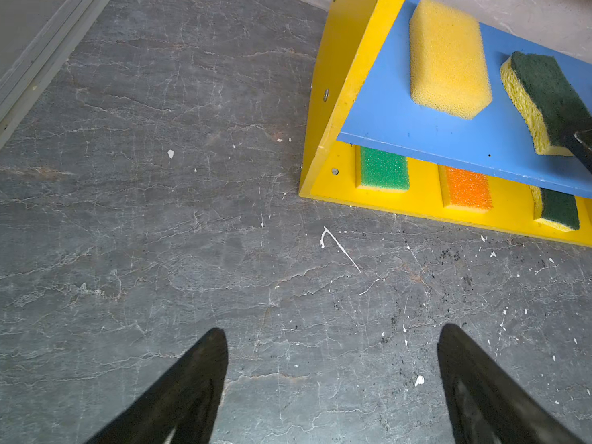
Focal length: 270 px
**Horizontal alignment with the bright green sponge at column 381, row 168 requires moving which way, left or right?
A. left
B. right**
B. right

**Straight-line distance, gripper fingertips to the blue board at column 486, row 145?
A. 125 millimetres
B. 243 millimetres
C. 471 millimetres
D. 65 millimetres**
B. 243 millimetres

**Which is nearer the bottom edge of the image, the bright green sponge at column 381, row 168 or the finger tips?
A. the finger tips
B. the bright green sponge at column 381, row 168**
A. the finger tips

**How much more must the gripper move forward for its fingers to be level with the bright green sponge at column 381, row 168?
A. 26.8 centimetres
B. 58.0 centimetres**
A. 26.8 centimetres

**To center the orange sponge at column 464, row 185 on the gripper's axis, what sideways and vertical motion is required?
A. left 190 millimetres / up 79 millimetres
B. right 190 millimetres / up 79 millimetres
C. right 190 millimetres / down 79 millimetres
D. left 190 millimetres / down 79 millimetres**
C. right 190 millimetres / down 79 millimetres

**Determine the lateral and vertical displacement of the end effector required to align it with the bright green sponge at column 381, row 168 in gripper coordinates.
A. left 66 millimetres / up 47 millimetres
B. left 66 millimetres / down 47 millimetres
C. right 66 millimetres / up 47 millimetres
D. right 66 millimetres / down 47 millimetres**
D. right 66 millimetres / down 47 millimetres

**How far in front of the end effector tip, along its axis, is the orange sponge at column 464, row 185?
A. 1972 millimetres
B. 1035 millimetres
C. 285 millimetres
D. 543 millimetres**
C. 285 millimetres

